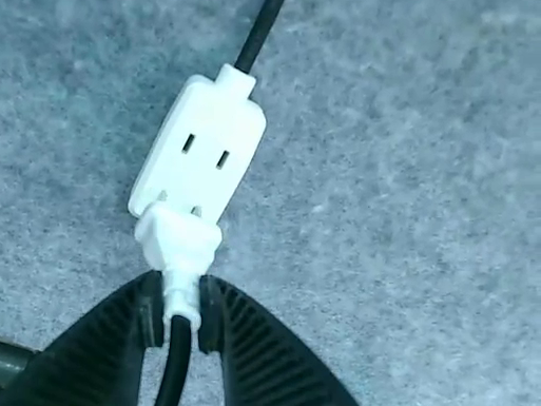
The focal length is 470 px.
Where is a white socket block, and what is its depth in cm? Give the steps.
Location: (200, 156)
Edge pixels: (159, 129), (246, 170)
Size in pixels = sqrt((246 - 159)^2 + (170 - 129)^2) = 96 px
Real size ≈ 3.0 cm
Distance from the camera = focal length * real size / size in pixels = 470 * 3.0 / 96 = 14.7 cm
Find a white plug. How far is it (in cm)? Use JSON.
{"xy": [177, 242], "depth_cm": 13.5}
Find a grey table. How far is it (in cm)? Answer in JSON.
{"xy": [414, 214], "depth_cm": 18.0}
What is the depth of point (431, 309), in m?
0.202
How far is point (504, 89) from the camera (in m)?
0.158
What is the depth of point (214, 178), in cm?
15.1
